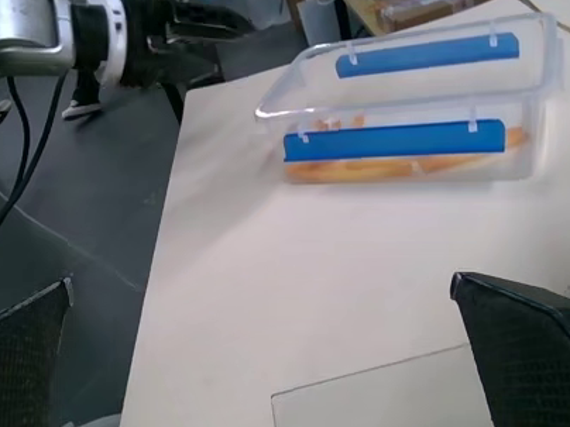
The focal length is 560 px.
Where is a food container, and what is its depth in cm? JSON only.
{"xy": [440, 104], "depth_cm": 34.4}
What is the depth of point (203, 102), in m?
0.625
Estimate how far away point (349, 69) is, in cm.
48.7
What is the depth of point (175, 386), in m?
0.301
